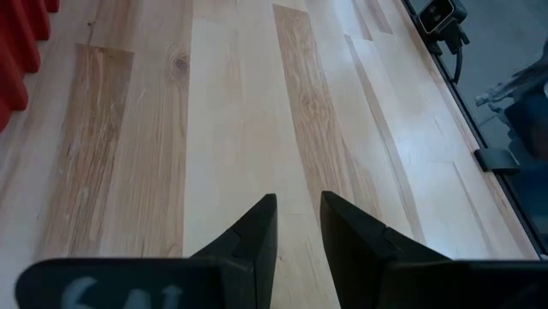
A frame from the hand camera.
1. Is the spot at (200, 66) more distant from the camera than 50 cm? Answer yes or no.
no
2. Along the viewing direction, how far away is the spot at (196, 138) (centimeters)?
About 20 cm.
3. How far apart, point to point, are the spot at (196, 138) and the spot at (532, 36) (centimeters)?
It's about 393 cm.
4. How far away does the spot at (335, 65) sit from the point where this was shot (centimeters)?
Depth: 31 cm.
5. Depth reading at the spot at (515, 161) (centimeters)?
About 31 cm from the camera.
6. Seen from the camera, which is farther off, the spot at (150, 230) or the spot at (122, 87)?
That's the spot at (122, 87).
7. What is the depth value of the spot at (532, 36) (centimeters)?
281 cm.
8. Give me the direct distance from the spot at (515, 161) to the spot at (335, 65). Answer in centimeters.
Around 23 cm, point to point.
